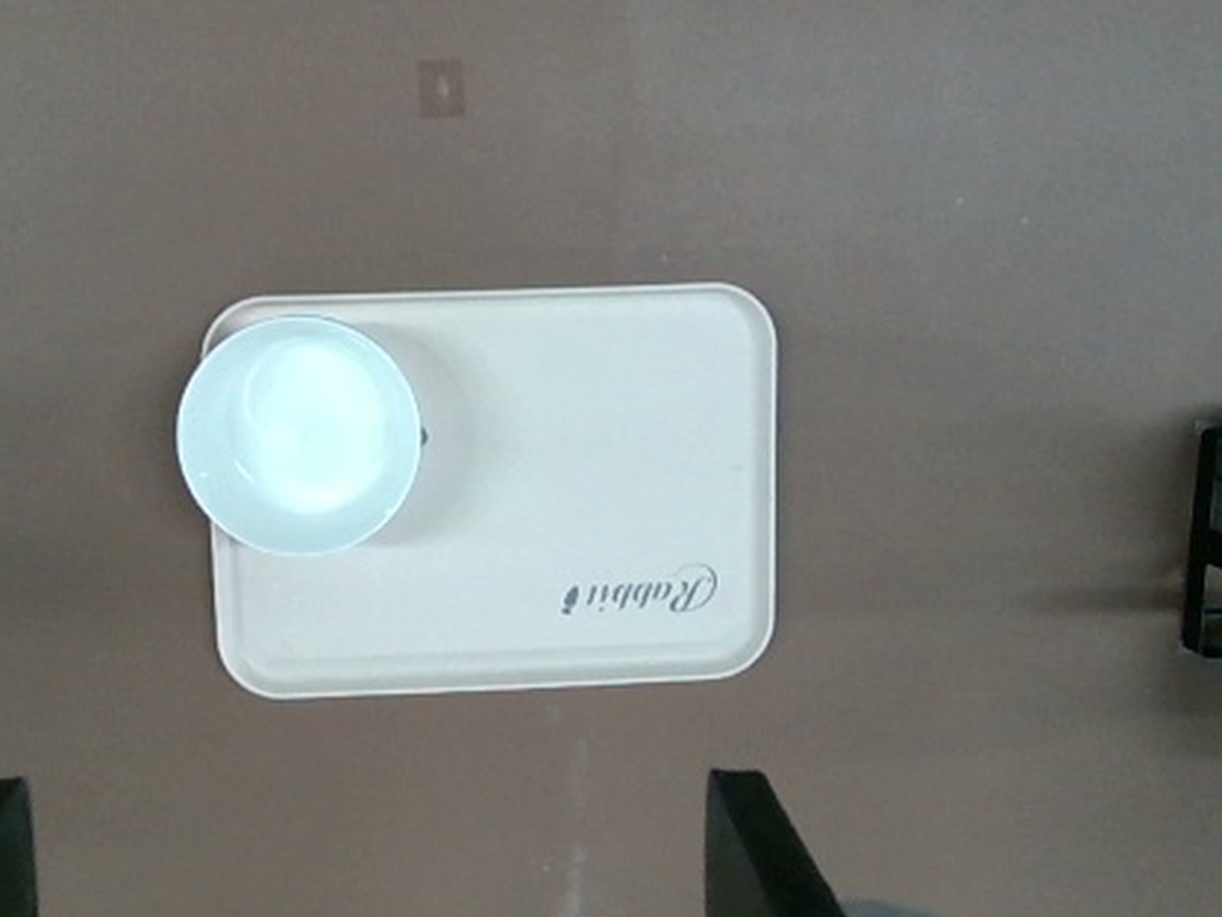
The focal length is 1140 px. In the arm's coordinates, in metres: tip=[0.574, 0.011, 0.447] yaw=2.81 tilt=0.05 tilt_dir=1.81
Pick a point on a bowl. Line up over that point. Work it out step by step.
Bowl: at (298, 418)
Going straight down, the gripper lands at: (403, 383)
Offset right in the image ≈ -0.055 m
Offset up in the image ≈ -0.021 m
Image right, in the arm's axes = (cos(yaw), sin(yaw)) = (cos(2.81), sin(2.81)) = (-0.946, 0.326)
Image up, in the arm's axes = (-sin(yaw), cos(yaw)) = (-0.326, -0.946)
Move = offset right * image right + offset up * image up = -0.055 * (-0.946, 0.326) + (-0.021) * (-0.326, -0.946) = (0.059, 0.002) m
Target = tip + move = (0.574, 0.011) + (0.059, 0.002) = (0.633, 0.013) m
Length of the move = sqrt(0.059^2 + 0.002^2) = 0.059 m
Already lined up (within 0.02 m)? 0.059 >= 0.02, so no
